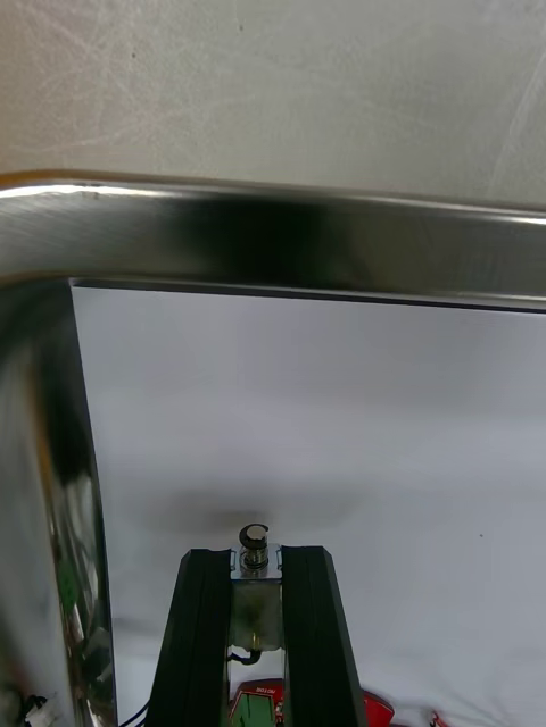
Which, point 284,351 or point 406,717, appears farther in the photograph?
point 406,717

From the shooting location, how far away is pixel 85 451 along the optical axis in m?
0.095

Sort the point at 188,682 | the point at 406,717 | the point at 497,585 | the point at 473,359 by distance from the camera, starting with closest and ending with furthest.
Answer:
the point at 188,682 < the point at 473,359 < the point at 497,585 < the point at 406,717

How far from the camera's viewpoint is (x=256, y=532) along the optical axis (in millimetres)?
104

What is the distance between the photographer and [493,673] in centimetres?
14.2

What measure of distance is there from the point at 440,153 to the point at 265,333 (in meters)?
0.045

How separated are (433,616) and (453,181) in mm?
119

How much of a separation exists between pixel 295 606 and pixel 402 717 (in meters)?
0.110

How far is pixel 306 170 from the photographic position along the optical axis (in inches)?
3.11

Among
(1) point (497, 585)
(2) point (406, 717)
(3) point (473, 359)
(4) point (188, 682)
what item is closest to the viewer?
(4) point (188, 682)

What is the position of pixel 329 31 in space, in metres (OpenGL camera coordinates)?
(0.011, 0.051, -0.071)

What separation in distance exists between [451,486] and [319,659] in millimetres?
54

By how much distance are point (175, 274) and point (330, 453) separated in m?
0.062

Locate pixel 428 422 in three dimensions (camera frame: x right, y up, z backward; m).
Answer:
(0.037, -0.015, -0.099)

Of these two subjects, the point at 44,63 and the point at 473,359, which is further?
the point at 473,359

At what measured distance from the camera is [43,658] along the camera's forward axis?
105mm

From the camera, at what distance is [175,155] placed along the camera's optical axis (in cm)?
7.7

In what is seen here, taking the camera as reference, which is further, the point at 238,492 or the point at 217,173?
the point at 238,492

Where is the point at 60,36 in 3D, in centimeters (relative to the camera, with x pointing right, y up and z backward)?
(-3.2, 5.0, -7.0)

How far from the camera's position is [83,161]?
7.7 cm

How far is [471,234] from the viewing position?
5.5cm

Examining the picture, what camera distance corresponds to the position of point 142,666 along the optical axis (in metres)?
0.132
